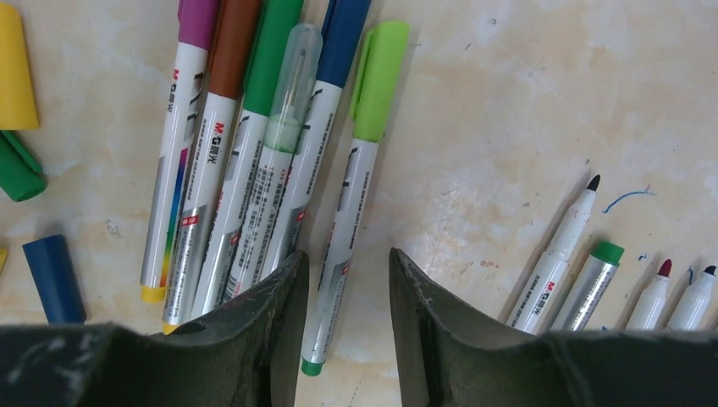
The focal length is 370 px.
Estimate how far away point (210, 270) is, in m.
0.142
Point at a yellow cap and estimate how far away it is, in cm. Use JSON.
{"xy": [19, 114], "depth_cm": 13.0}
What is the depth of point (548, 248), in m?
0.147
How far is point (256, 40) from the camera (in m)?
0.127
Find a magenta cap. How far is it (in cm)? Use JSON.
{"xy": [202, 31], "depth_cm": 12.5}
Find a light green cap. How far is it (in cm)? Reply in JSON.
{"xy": [387, 38], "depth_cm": 12.5}
